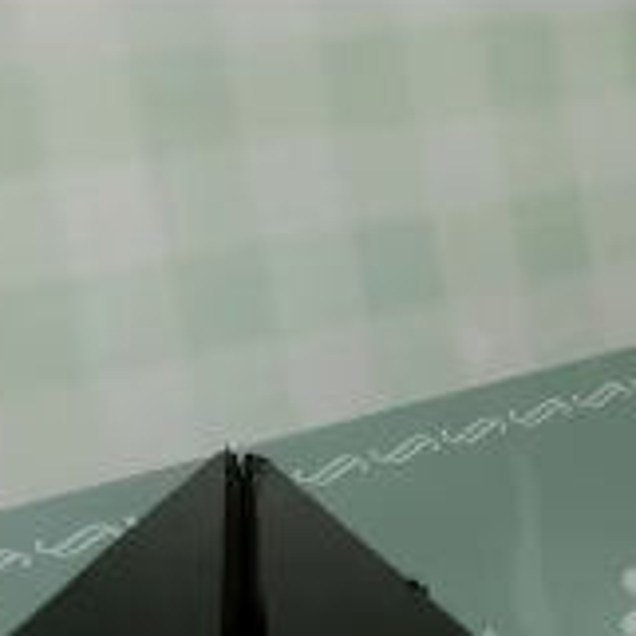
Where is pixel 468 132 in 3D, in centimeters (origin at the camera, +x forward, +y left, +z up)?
(41.2, -6.4, 7.9)

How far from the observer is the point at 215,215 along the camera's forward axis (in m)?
0.363

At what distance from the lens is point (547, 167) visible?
0.429 metres

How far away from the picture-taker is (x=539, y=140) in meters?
0.428

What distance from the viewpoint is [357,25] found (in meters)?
0.390

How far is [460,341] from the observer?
0.408 m

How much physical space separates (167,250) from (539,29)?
0.198 metres

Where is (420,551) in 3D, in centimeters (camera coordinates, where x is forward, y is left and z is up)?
(39.8, -4.3, -9.8)

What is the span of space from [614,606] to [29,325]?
291mm

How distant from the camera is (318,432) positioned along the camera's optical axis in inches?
14.94

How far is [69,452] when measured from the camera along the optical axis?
13.29 inches

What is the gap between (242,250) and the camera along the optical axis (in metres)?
0.367

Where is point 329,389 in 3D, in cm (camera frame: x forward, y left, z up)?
(38.2, -0.5, -2.9)

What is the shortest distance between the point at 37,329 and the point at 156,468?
0.222 ft

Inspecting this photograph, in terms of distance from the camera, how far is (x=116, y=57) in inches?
13.70

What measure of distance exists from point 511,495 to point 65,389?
0.655 feet

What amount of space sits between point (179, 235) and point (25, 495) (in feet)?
0.364

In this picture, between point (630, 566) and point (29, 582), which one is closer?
point (29, 582)
